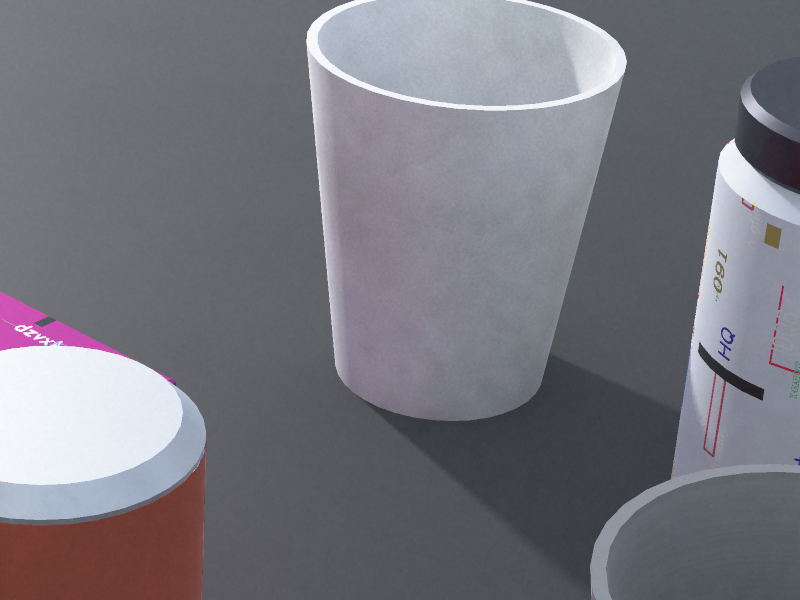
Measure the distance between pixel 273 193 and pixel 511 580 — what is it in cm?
23.7

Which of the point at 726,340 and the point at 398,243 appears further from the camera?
the point at 398,243

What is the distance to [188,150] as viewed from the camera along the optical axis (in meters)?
0.78

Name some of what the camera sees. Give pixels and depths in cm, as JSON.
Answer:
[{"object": "cup", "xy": [454, 191], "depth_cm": 58.1}]

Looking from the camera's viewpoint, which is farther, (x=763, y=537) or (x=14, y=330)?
(x=14, y=330)

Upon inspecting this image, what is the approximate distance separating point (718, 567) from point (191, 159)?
1.235 ft

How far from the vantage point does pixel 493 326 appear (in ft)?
2.00

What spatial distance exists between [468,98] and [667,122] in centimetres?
19.9

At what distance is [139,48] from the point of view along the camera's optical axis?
86.6cm

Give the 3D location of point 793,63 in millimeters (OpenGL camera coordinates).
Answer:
(95, 57, -519)

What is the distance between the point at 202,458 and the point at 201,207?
1.263 ft

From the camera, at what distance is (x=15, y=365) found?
374mm

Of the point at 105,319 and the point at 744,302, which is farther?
the point at 105,319

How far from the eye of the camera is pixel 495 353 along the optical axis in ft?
2.02

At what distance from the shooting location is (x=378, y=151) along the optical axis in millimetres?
581

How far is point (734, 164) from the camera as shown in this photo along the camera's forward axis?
50.7 centimetres

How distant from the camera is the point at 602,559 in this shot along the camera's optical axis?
0.41 m

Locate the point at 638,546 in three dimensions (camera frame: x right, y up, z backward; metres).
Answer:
(0.047, -0.049, -0.425)
